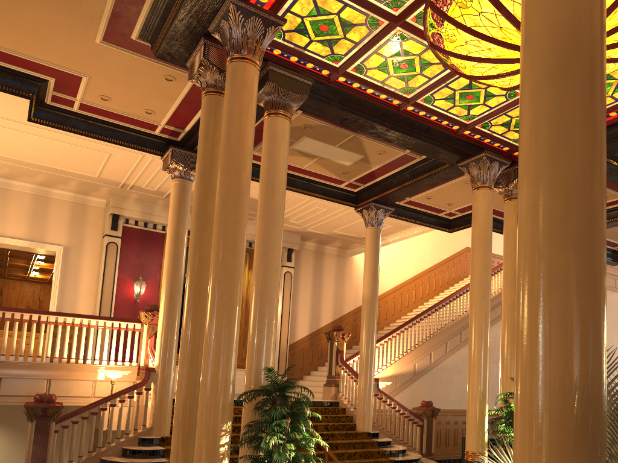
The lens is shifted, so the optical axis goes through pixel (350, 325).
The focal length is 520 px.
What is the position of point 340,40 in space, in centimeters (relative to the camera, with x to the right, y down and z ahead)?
(-17, -355, 653)

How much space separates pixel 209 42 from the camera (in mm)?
6135

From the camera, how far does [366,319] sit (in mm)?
11369

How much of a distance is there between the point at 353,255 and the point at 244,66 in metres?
12.0

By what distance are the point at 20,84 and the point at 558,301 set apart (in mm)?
8620

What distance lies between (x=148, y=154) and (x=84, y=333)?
3766mm

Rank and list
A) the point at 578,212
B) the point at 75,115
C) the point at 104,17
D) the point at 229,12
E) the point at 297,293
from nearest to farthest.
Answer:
the point at 578,212
the point at 229,12
the point at 104,17
the point at 75,115
the point at 297,293

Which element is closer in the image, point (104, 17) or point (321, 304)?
point (104, 17)

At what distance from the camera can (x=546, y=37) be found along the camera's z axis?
2.19 metres

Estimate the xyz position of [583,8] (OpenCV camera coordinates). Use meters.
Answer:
(0.94, -1.30, 2.15)

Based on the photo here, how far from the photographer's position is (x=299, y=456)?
5.66 meters

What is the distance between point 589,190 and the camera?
207cm

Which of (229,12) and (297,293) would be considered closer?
(229,12)

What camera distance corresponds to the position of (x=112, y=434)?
39.3 ft

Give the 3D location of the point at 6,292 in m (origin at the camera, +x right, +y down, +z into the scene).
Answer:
(-10.84, -1.01, 16.51)

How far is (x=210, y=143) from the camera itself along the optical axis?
6.24 m

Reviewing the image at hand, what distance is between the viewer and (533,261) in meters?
2.11

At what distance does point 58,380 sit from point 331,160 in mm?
6314

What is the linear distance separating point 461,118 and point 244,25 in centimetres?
397

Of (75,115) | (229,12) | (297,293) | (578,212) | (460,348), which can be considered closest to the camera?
(578,212)

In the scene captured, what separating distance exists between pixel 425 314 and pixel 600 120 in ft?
39.3

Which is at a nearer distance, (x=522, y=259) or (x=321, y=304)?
(x=522, y=259)

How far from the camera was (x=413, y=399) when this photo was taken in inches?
540
